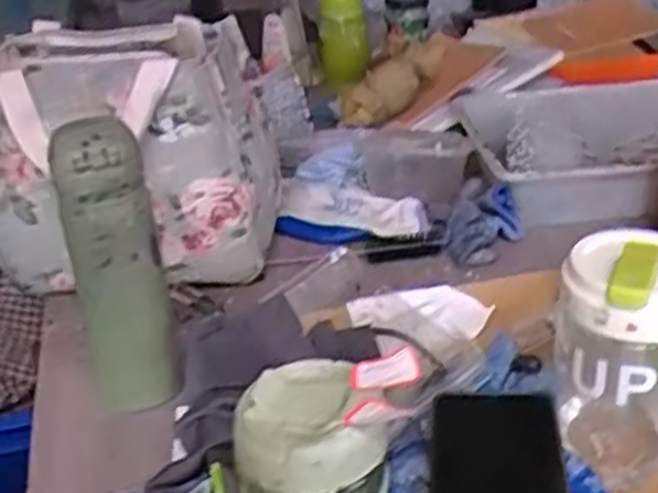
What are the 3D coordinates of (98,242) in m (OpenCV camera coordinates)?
(-0.155, -0.003, 0.604)

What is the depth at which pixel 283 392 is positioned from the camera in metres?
0.46

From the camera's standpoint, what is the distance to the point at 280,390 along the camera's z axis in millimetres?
466

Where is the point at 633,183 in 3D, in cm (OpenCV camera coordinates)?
(30.0, -6.2, 85.6)

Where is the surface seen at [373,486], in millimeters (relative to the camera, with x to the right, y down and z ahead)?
(23, 125, 456)

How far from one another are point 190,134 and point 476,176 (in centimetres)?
33.9

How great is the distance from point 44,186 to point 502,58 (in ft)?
1.85

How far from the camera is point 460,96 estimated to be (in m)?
1.03

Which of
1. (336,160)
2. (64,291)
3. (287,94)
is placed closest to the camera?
(64,291)

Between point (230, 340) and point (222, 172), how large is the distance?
162 millimetres

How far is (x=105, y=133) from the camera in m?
0.59

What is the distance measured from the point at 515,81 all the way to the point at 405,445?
59.1cm

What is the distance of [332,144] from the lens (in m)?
0.97

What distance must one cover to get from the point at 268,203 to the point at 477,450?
0.39 m

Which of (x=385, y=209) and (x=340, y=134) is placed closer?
(x=385, y=209)

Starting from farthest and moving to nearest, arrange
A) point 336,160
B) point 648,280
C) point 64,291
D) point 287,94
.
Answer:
1. point 287,94
2. point 336,160
3. point 64,291
4. point 648,280

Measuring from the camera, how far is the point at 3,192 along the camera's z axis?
0.78m

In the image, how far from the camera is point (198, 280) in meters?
0.79

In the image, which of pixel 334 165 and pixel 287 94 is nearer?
pixel 334 165

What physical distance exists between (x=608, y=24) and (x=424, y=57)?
0.34 meters

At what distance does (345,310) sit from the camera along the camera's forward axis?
2.203 ft

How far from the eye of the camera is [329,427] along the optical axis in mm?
437
